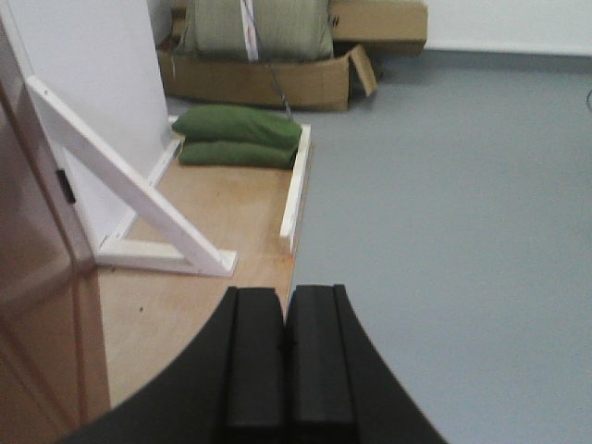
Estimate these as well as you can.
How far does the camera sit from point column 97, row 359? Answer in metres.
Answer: 1.054 m.
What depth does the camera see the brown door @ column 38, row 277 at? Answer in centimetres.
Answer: 77.9 cm.
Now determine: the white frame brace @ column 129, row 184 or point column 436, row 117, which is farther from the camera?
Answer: Point column 436, row 117.
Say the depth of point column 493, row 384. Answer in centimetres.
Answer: 105.5 cm.
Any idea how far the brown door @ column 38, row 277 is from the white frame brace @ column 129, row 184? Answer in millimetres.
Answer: 382 mm.
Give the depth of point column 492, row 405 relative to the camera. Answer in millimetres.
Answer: 1018 mm.
